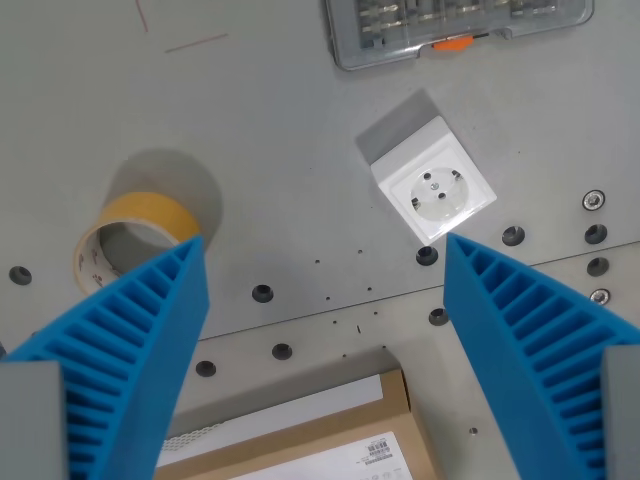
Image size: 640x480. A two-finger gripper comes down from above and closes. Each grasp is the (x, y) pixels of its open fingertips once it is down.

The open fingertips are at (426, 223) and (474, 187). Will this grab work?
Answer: No

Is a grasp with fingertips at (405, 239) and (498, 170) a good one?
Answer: Yes

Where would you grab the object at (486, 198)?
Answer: [[385, 212], [480, 146]]

